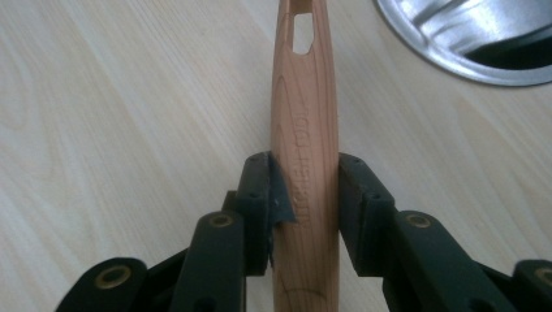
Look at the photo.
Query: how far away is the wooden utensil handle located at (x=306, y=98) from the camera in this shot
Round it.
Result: About 9 cm.
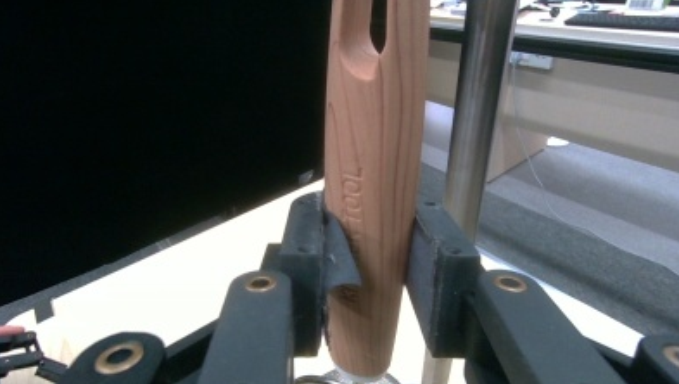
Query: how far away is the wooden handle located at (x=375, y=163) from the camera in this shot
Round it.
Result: About 9 cm.
